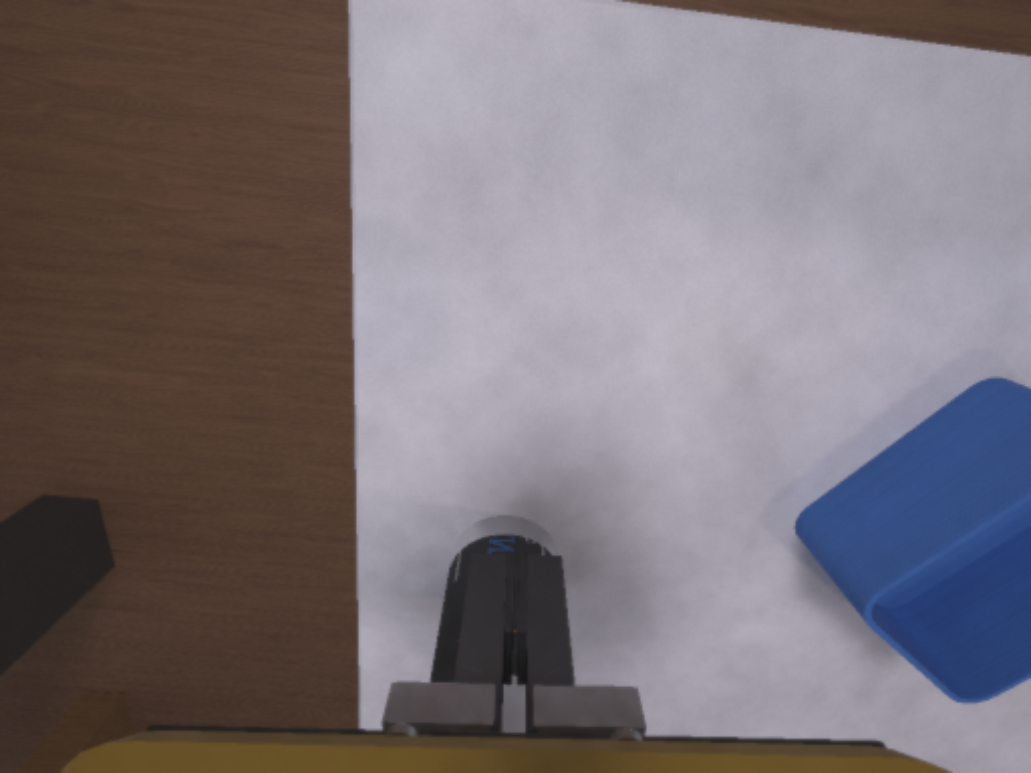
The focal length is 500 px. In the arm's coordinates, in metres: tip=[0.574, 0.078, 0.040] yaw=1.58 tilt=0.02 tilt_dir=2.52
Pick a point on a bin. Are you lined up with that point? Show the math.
Bin: at (929, 518)
Going straight down, the gripper lands at: (516, 397)
Error right in the picture: about 0.174 m
Error up in the picture: about -0.035 m
Picture right, in the arm's axes = (cos(yaw), sin(yaw)) = (cos(1.58), sin(1.58)) = (-0.009, 1.000)
Picture up, in the arm's axes = (-sin(yaw), cos(yaw)) = (-1.000, -0.009)
Move = error right * picture right + error up * picture up = 0.174 * (-0.009, 1.000) + (-0.035) * (-1.000, -0.009) = (0.033, 0.174) m
New position = tip + move = (0.574, 0.078) + (0.033, 0.174) = (0.607, 0.252) m
Length of the move = sqrt(0.033^2 + 0.174^2) = 0.177 m
Lined up (within 0.02 m)? 0.177 >= 0.02, so no
